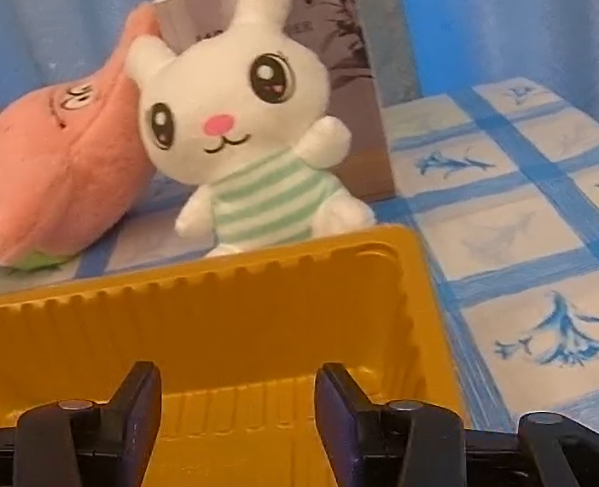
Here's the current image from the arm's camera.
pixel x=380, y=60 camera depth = 0.640 metres
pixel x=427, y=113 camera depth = 0.607 metres
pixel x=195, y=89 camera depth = 0.371 metres
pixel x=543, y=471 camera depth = 0.075 metres
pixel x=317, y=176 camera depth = 0.382 metres
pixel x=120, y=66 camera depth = 0.449 metres
